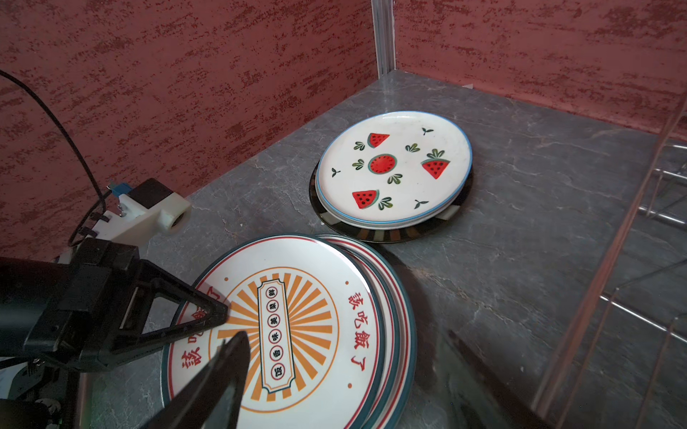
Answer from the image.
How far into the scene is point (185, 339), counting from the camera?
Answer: approximately 21.0 cm
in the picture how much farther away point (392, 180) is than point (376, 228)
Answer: approximately 4.9 cm
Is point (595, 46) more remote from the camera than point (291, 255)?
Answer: yep
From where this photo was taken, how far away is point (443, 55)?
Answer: approximately 51.8 cm
